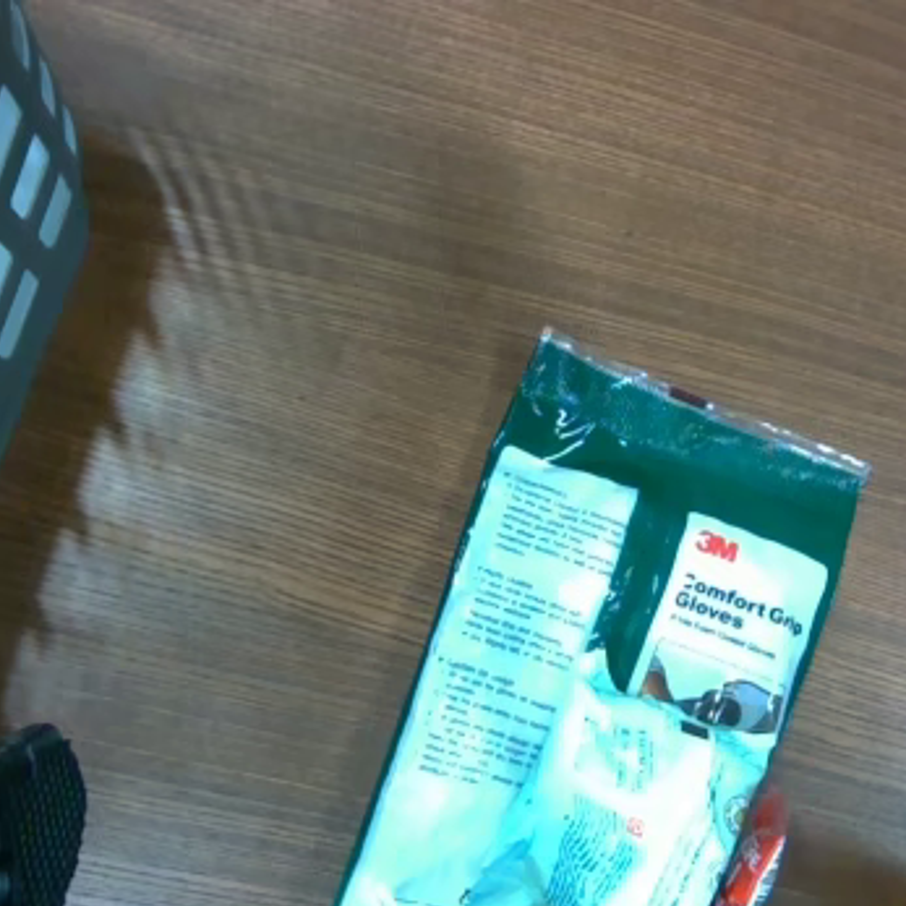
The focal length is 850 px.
Query: Where does the green glove package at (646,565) sit, left or right, with respect to the gripper?
A) right
B) left
Result: A) right
Query: how far ahead along the gripper direction is the green glove package
A) 18.4cm
B) 8.6cm
C) 83.9cm
D) 39.3cm
Result: A) 18.4cm
